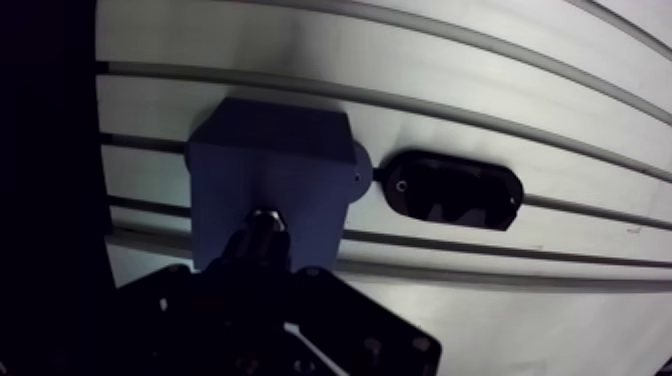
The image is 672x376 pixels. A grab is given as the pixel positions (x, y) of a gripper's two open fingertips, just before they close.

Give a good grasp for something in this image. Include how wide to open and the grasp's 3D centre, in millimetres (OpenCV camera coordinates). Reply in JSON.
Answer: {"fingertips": [[455, 228], [460, 136]], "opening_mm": 70, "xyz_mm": [83, -8, 243]}

